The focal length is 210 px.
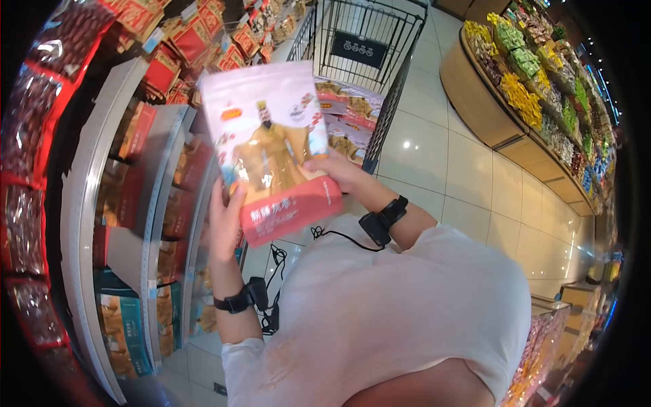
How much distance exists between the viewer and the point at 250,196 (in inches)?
14.27

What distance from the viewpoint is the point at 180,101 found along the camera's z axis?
84.8 cm

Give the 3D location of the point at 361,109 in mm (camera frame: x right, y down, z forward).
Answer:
(259, -488, 1036)

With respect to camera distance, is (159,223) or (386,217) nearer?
(386,217)

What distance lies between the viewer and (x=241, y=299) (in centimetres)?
34.4

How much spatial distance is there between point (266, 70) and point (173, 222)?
0.789 meters

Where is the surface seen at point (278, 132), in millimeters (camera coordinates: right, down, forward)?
(-64, -122, 368)

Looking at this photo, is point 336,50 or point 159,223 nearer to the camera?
point 159,223

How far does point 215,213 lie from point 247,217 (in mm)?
60

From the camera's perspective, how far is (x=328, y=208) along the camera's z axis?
445mm

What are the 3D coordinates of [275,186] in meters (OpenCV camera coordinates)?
(-0.071, -0.024, 0.380)

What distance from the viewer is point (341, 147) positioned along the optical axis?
0.953 meters

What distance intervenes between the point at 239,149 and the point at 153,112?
0.647m

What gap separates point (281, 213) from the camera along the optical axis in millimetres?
395

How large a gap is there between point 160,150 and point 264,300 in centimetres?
64.2

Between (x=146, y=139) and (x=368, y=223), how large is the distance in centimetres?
85.3

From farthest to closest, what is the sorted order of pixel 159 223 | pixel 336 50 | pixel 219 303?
pixel 336 50 > pixel 159 223 > pixel 219 303

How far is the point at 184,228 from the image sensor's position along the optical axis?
85.5 centimetres

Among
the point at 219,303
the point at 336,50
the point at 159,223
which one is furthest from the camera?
the point at 336,50

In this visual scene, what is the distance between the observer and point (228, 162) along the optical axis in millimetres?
336

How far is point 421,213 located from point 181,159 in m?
0.908

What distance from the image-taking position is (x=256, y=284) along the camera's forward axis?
36.1 centimetres
